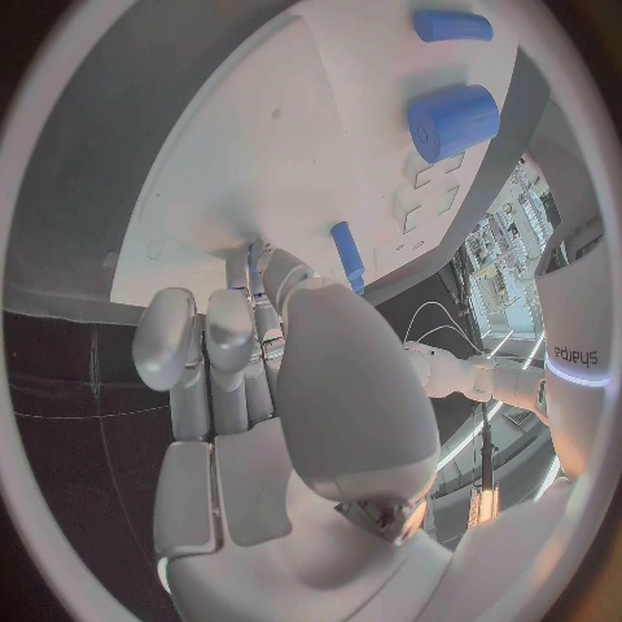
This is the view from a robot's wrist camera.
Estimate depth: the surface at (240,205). That's 10.4 centimetres.
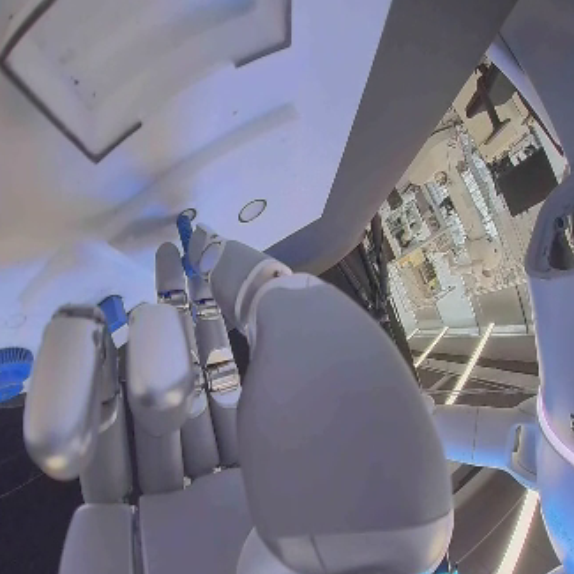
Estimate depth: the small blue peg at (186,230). That's 12.5 centimetres.
